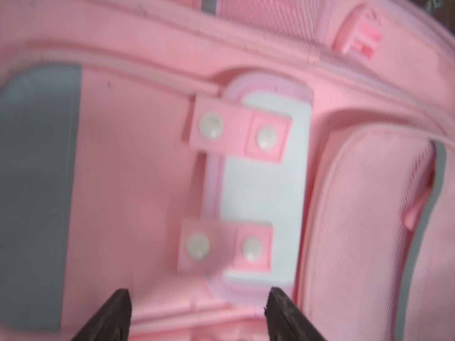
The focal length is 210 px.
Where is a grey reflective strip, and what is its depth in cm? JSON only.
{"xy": [25, 161], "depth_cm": 8.7}
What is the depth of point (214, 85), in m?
0.10
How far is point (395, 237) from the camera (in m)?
0.15
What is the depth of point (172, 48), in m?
0.10
